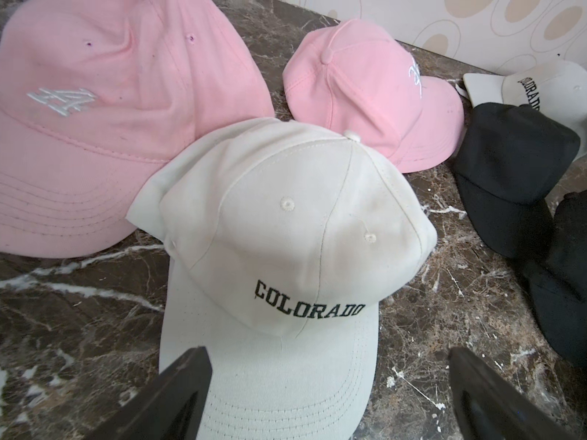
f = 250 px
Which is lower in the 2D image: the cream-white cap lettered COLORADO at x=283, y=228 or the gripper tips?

the gripper tips

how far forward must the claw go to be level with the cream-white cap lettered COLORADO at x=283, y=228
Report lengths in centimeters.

7.3

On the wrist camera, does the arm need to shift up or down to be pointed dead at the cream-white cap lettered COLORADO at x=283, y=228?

up

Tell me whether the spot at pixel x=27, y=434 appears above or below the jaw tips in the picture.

below

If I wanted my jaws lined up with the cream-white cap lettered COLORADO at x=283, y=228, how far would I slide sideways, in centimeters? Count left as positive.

2.8

